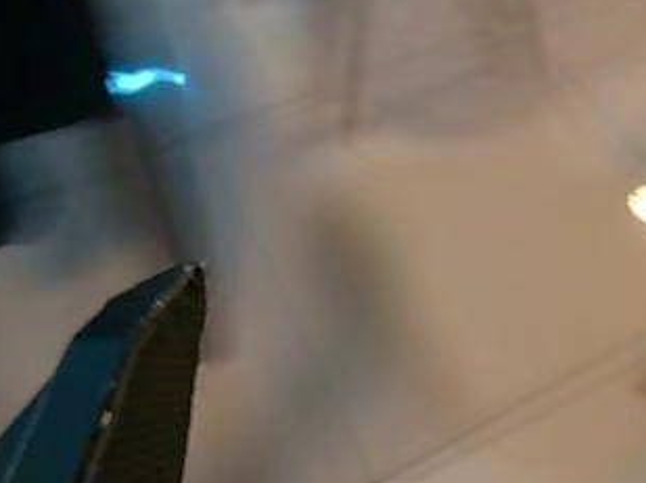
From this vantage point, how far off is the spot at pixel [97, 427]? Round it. about 3 in
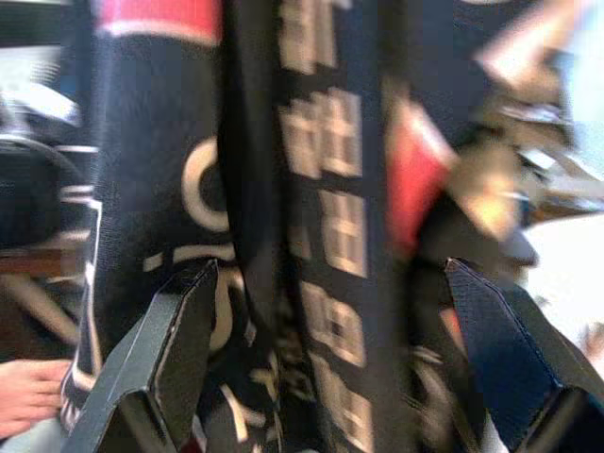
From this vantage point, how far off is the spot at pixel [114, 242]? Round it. about 4 in
